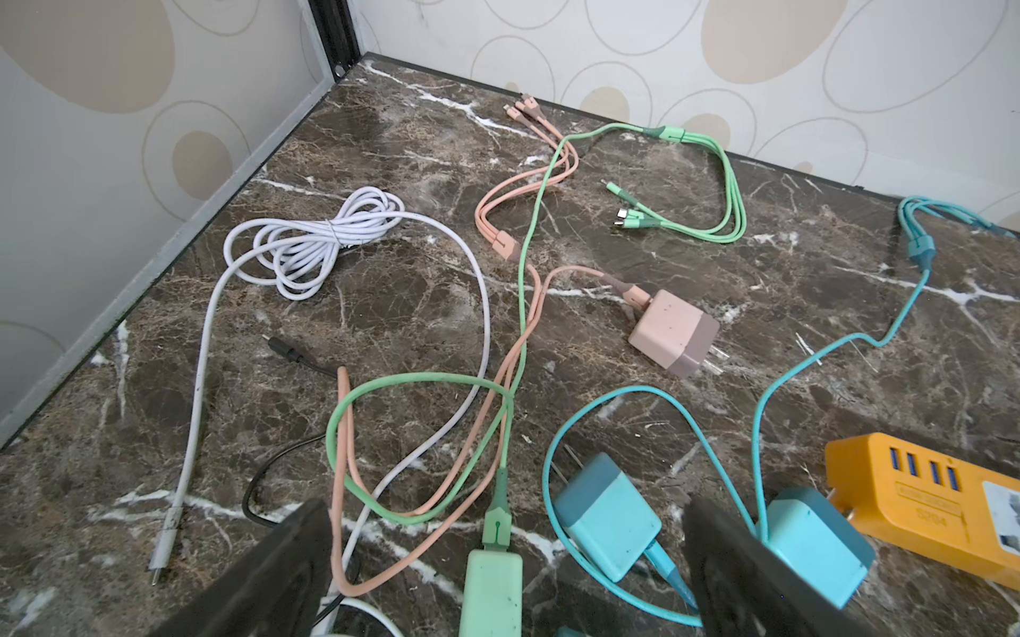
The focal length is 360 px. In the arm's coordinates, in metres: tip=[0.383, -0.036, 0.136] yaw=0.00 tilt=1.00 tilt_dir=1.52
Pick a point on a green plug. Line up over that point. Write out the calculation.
Green plug: pixel (497, 516)
Spot straight below the gripper: (483, 535)
Gap right in the image ~ 0.007 m
Gap up in the image ~ 0.009 m
Image right, in the arm's axes = (cos(yaw), sin(yaw)) = (cos(0.00), sin(0.00)) = (1.000, 0.000)
Image up, in the arm's axes = (-sin(yaw), cos(yaw)) = (0.000, 1.000)
Move = gap right * image right + gap up * image up = 0.007 * (1.000, 0.000) + 0.009 * (0.000, 1.000) = (0.007, 0.009) m
Goal = tip + move = (0.383, -0.036) + (0.007, 0.009) = (0.390, -0.027) m
Distance to move = sqrt(0.007**2 + 0.009**2) = 0.011 m
Already lined up (within 0.02 m)? 0.011 < 0.02, so yes
